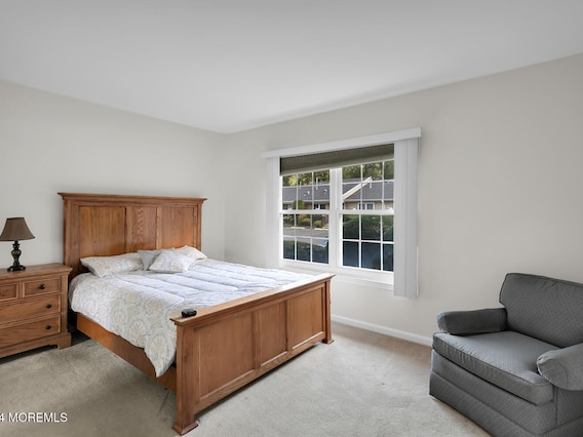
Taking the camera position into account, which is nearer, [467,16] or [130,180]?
[467,16]

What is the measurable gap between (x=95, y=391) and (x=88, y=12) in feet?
8.43

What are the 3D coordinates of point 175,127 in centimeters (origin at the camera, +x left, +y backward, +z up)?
(161, -449, 125)

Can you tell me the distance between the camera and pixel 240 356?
238cm

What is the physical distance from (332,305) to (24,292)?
3071mm

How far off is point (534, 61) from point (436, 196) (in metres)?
1.31

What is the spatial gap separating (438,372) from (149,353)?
1.99 m

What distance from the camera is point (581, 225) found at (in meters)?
2.45

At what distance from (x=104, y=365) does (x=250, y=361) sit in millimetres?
1347

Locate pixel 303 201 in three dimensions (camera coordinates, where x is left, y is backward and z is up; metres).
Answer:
(-0.16, -4.30, 0.23)

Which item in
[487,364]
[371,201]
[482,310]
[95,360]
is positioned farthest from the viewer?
[371,201]

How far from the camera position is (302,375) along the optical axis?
2617 millimetres

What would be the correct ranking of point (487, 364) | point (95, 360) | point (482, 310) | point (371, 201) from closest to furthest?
point (487, 364) → point (482, 310) → point (95, 360) → point (371, 201)

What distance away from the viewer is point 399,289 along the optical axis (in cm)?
328

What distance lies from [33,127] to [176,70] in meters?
1.70

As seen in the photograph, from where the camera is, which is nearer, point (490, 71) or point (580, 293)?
point (580, 293)

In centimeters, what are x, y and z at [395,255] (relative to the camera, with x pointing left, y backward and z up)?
(-107, -330, -38)

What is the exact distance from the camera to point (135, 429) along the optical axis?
6.55ft

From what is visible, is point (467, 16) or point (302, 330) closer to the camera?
point (467, 16)

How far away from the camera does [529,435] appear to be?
1.71 metres

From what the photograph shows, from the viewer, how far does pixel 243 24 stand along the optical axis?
83.0 inches

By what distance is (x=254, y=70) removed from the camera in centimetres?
280

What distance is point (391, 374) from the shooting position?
2630mm
